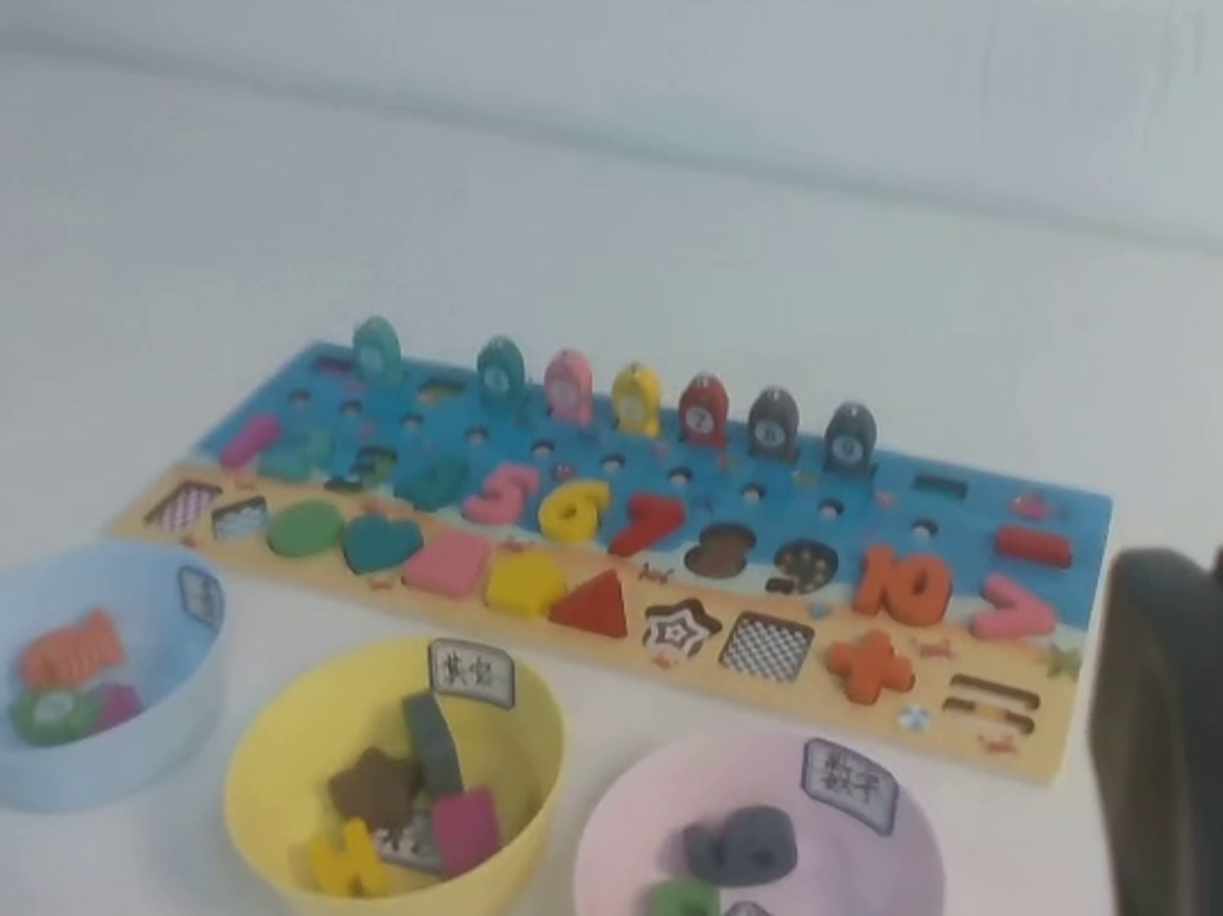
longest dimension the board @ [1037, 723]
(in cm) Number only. 44.2
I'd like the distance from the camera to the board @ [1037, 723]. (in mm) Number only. 535
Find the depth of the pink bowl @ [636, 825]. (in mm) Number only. 480
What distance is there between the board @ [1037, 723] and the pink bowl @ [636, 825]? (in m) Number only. 0.165
